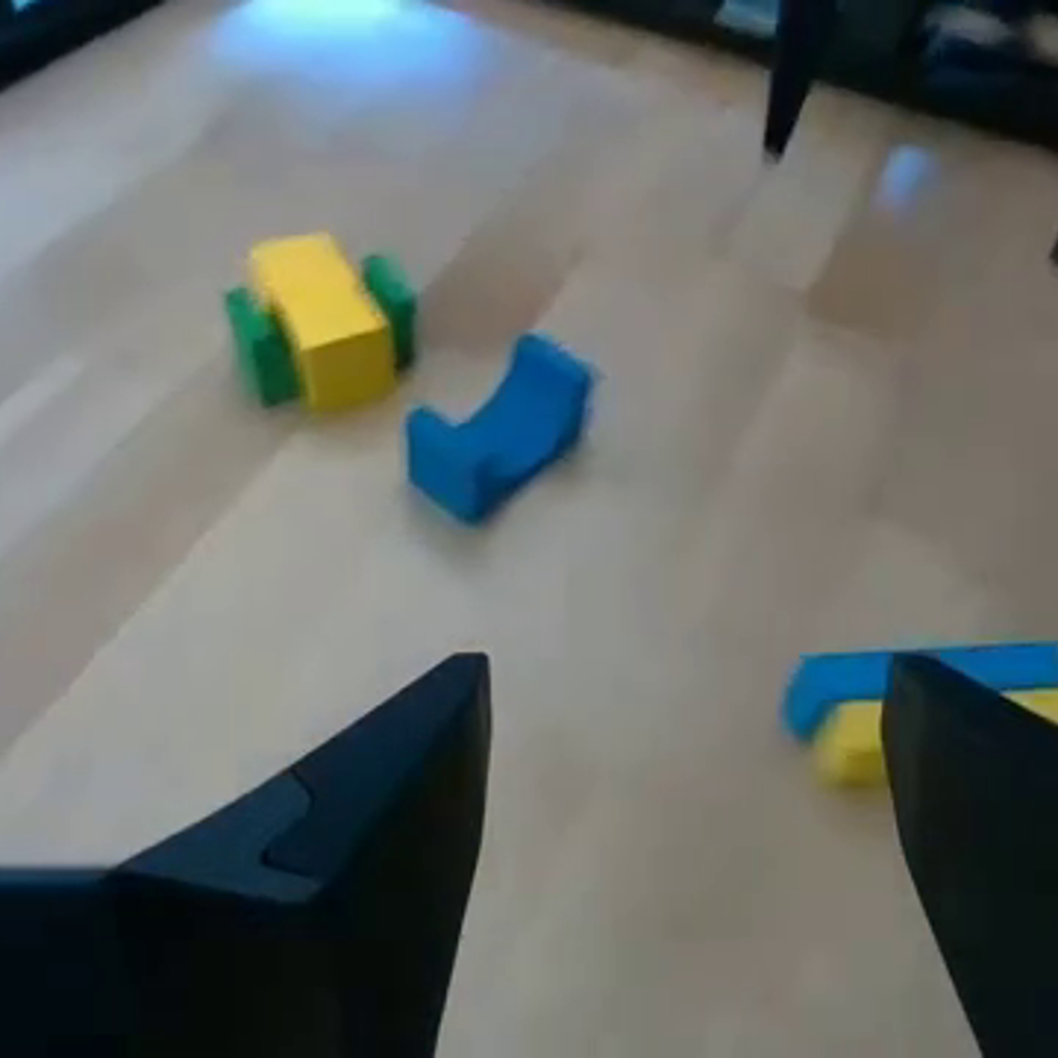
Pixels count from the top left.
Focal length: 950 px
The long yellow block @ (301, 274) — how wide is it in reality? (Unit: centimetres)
3.2 centimetres.
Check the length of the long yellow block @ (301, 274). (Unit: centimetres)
6.7 centimetres.
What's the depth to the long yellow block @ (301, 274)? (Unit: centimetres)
33.3 centimetres.
